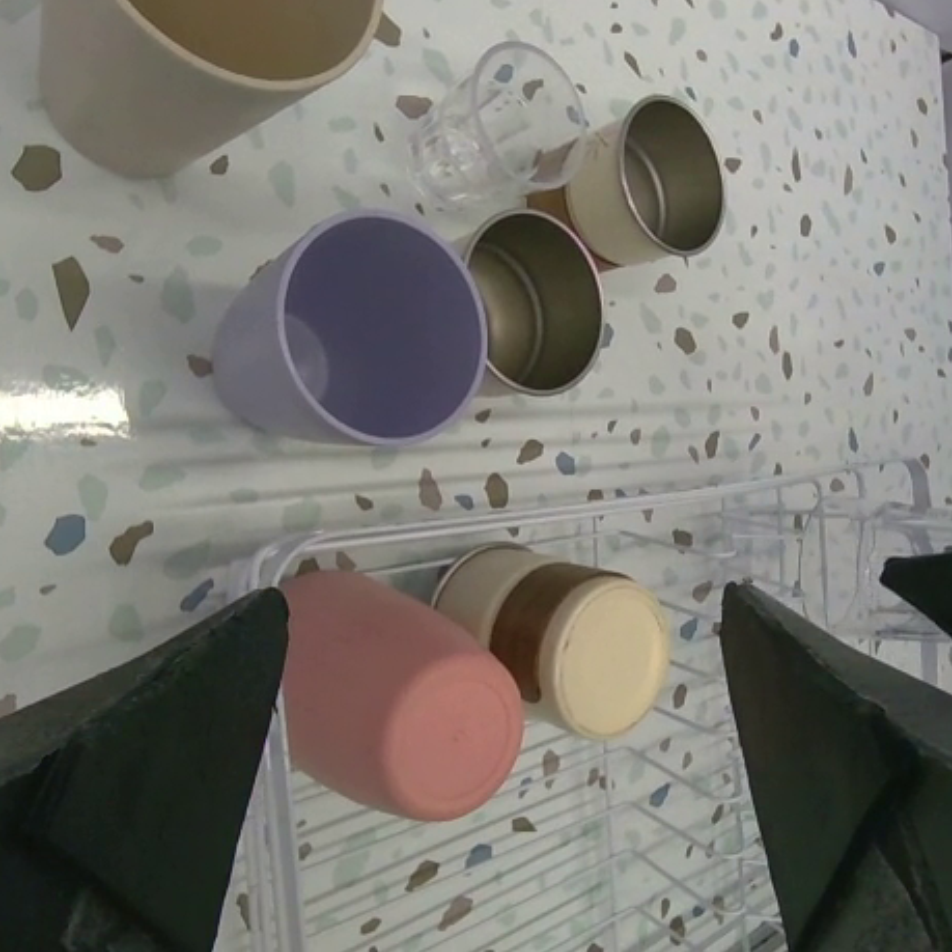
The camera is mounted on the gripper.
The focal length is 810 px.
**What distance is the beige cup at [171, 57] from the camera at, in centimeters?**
Roughly 20.7 centimeters.

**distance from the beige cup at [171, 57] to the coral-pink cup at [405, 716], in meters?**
About 0.190 meters apart.

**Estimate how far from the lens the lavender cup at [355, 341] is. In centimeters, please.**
Maybe 34.3 centimeters.

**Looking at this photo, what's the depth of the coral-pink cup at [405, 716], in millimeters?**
It's roughly 236 millimeters from the lens.

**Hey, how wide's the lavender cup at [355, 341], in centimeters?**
It measures about 9.4 centimeters.

